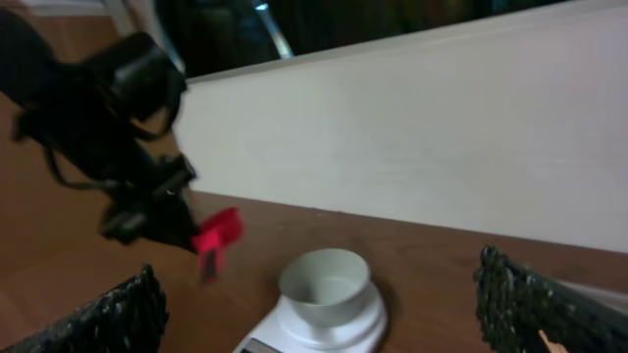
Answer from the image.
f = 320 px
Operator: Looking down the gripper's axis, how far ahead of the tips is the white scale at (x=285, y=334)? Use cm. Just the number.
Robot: 21.8
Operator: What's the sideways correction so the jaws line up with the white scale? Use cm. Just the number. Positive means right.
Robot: -3.5
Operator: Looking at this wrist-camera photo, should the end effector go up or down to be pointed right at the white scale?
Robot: down
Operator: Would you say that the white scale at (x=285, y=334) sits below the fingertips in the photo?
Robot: yes
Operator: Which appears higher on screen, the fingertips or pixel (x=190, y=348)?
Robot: the fingertips
